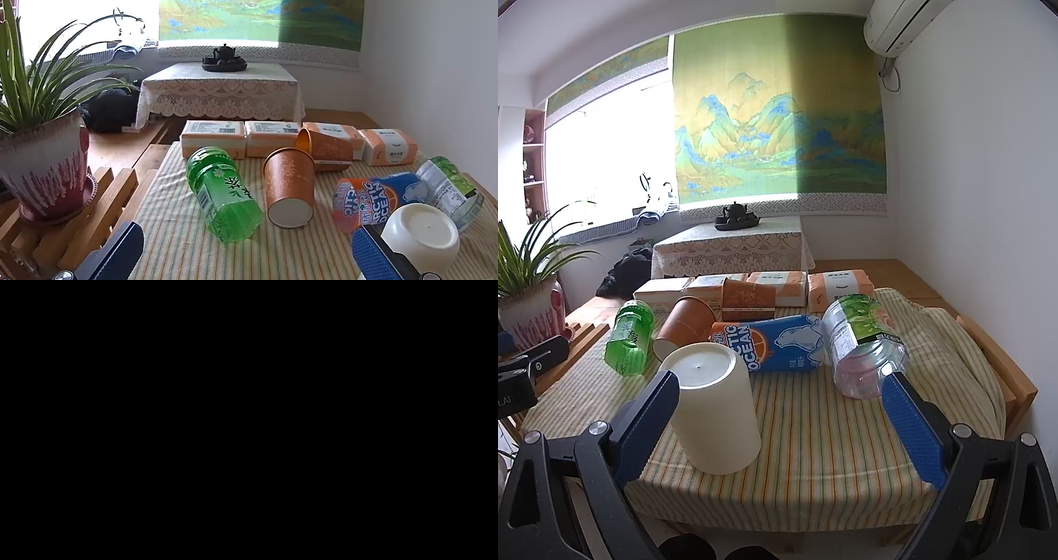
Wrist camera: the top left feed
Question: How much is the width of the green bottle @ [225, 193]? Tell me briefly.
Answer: Maybe 5.3 cm.

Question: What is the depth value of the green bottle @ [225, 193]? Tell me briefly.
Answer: Roughly 26.1 cm.

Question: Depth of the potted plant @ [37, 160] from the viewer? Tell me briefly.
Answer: Around 22.5 cm.

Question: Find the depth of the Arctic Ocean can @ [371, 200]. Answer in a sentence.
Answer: It's about 26.0 cm away.

